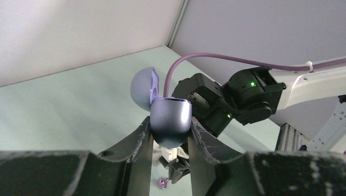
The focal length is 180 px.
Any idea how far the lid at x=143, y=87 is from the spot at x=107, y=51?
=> ~635 mm
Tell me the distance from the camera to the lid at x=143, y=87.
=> ~115 mm
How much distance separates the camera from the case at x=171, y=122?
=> ~109 mm
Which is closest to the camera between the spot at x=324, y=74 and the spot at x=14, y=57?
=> the spot at x=324, y=74
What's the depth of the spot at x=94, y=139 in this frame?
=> ~441 mm
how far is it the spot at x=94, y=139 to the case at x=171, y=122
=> ~397 mm
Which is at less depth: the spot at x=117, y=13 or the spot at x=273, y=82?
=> the spot at x=273, y=82
